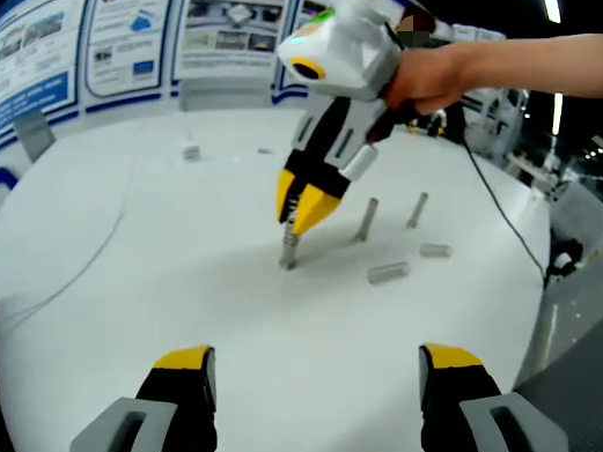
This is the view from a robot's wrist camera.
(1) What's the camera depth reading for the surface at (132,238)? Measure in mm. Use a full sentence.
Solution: In camera coordinates, the surface at (132,238) has a depth of 250 mm.
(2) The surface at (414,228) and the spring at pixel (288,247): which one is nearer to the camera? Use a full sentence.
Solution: In the depth comparison of the surface at (414,228) and the spring at pixel (288,247), the closer one is the spring at pixel (288,247).
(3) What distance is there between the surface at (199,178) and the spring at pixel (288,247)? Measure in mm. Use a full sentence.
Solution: The surface at (199,178) and the spring at pixel (288,247) are 250 mm apart.
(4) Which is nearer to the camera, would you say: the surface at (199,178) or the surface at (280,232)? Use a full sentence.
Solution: Looking at the surface at (199,178) and the surface at (280,232), the camera sits closer to the surface at (280,232).
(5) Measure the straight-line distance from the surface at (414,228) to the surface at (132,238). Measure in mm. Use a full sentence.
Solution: The real-world distance between the surface at (414,228) and the surface at (132,238) is approximately 408 mm.
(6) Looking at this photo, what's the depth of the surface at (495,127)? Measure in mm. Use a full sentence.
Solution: The camera sees the surface at (495,127) at a depth of 2184 mm.
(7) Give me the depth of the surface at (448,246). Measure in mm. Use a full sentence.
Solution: Looking through the camera, the surface at (448,246) is about 312 mm away.
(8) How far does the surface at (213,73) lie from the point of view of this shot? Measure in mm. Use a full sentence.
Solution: The estimated depth of the surface at (213,73) from the camera is 1698 mm.
